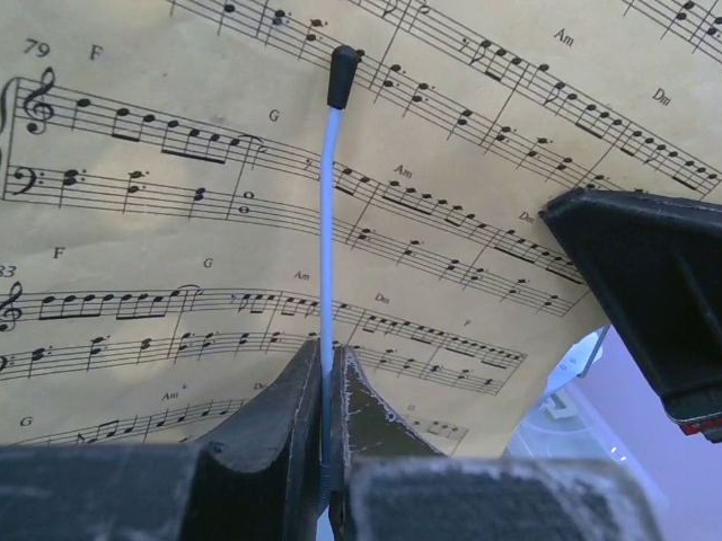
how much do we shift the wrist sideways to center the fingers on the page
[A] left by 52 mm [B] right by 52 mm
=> A
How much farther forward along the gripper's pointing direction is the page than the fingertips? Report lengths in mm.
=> 18 mm
